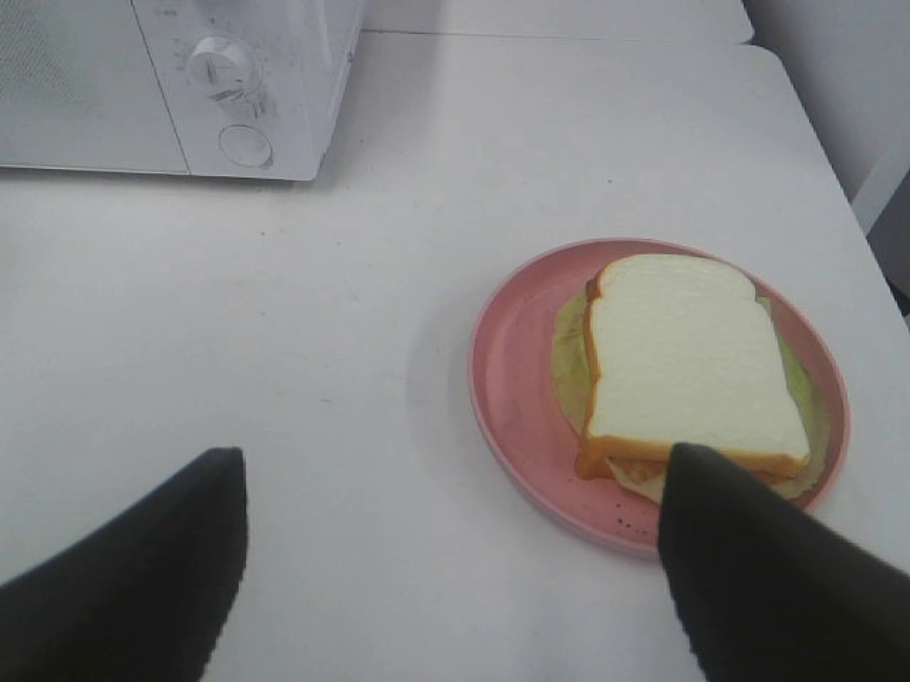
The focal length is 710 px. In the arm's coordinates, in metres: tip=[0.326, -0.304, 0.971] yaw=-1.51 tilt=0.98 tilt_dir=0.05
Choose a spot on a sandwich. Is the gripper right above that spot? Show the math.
Sandwich: pixel (690, 363)
Spot straight below the gripper: below the picture
Offset right in the picture ≈ 0.134 m
Offset up in the picture ≈ 0.152 m
Picture right, in the arm's axes = (cos(yaw), sin(yaw)) = (cos(-1.51), sin(-1.51)) = (0.061, -0.998)
Picture up, in the arm's axes = (-sin(yaw), cos(yaw)) = (0.998, 0.061)
Move = offset right × picture right + offset up × picture up = 0.134 × (0.061, -0.998) + 0.152 × (0.998, 0.061) = (0.160, -0.124) m
Goal = tip + move = (0.326, -0.304) + (0.160, -0.124) = (0.486, -0.428) m
Distance to move = √(0.160² + (-0.124)²) = 0.202 m
Lined up (within 0.02 m)? 0.202 ≥ 0.02, so no
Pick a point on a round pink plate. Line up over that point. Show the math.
Round pink plate: pixel (505, 391)
Spot straight below the gripper: below the picture
Offset right in the picture ≈ 0.041 m
Offset up in the picture ≈ 0.161 m
Picture right, in the arm's axes = (cos(yaw), sin(yaw)) = (cos(-1.51), sin(-1.51)) = (0.061, -0.998)
Picture up, in the arm's axes = (-sin(yaw), cos(yaw)) = (0.998, 0.061)
Move = offset right × picture right + offset up × picture up = 0.041 × (0.061, -0.998) + 0.161 × (0.998, 0.061) = (0.163, -0.031) m
Goal = tip + move = (0.326, -0.304) + (0.163, -0.031) = (0.489, -0.335) m
Distance to move = √(0.163² + (-0.031)²) = 0.166 m
Lined up before moving (within 0.02 m)? 0.166 ≥ 0.02, so no
